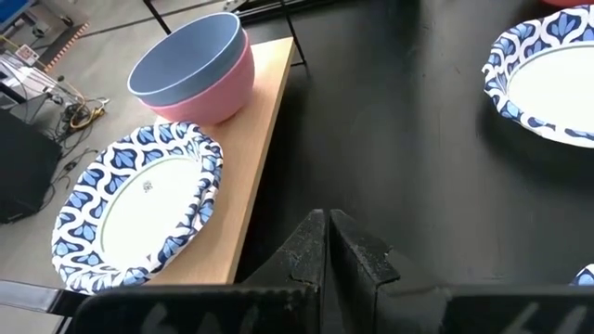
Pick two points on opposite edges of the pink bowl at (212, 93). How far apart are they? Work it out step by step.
Physical size ≈ 11.5 cm
Opposite edges: (169, 119), (254, 62)
Size in the image = √((254 − 169)² + (119 − 62)²) = 102 px
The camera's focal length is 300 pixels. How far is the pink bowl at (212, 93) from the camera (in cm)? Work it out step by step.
Depth = focal length × physical size ÷ size in the image = 300 × 11.5 ÷ 102 = 33.8 cm
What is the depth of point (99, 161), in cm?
33.9
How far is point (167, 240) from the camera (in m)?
0.240
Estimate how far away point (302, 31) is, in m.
0.532
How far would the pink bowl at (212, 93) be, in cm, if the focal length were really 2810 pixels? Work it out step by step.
Depth = focal length × physical size ÷ size in the image = 2810 × 11.5 ÷ 102 = 316.8 cm
